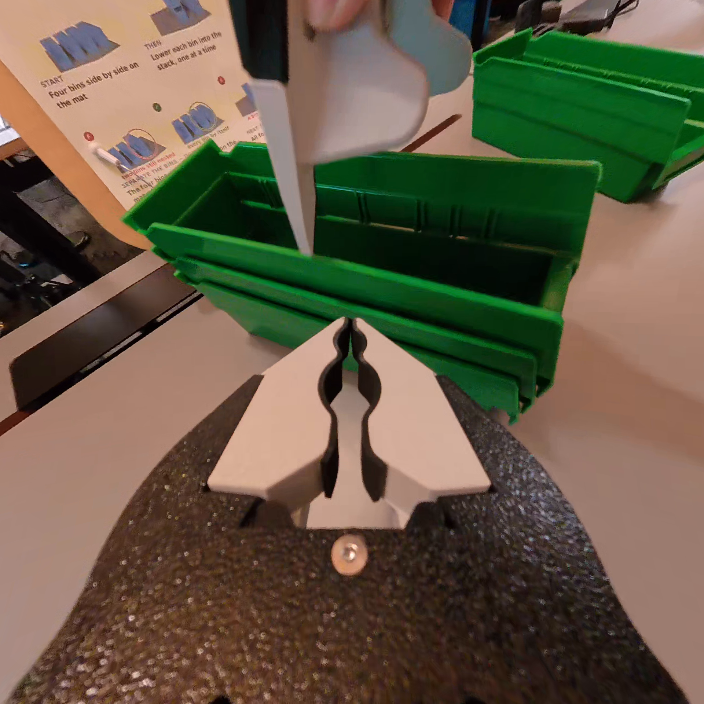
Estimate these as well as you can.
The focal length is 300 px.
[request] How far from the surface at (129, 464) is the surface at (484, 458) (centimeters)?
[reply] ~33 cm
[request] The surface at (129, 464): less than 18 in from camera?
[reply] yes
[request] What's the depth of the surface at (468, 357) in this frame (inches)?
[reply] ~6 in
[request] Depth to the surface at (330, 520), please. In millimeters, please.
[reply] ~228 mm
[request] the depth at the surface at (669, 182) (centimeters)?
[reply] ~36 cm
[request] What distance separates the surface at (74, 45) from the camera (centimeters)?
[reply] ~24 cm
